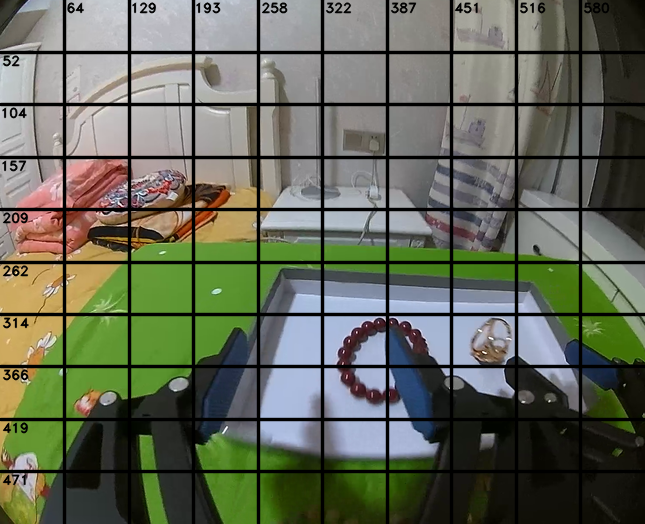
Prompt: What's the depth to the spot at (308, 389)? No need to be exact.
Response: 18 cm.

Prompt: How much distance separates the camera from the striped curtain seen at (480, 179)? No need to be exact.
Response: 70 cm.

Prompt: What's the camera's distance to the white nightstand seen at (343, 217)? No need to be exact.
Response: 80 cm.

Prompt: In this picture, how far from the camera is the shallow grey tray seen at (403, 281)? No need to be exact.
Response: 25 cm.

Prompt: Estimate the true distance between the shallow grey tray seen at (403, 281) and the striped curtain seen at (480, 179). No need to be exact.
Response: 68 cm.

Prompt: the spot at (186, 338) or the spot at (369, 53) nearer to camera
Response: The spot at (186, 338).

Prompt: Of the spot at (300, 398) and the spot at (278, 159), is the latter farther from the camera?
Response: Yes.

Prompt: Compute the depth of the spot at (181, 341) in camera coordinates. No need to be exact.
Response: 21 cm.

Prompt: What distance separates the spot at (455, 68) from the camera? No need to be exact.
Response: 62 cm.

